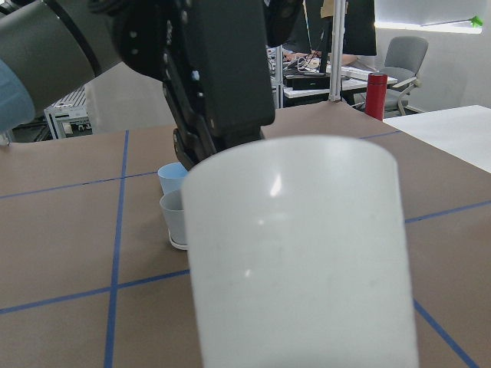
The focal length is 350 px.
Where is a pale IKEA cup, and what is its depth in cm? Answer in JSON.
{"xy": [301, 280], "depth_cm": 12.2}
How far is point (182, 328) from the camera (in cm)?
46.4
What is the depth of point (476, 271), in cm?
51.9
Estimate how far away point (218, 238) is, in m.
0.13
